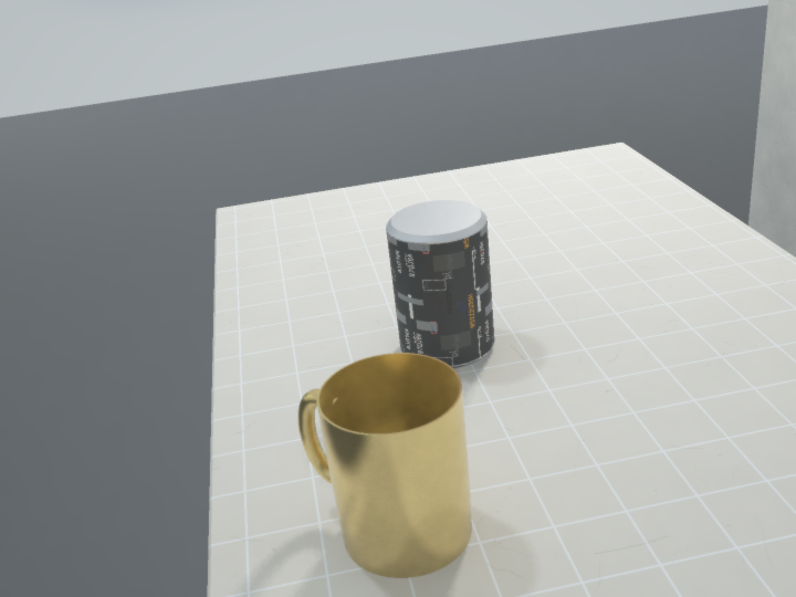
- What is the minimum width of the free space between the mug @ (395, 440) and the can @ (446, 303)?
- 13 centimetres
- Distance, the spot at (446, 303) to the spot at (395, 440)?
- 21 centimetres
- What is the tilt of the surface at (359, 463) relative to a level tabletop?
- 90 deg
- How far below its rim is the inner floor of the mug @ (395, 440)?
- 9 centimetres
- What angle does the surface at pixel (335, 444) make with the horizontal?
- 90 deg
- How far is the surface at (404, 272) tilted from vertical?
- 0 deg
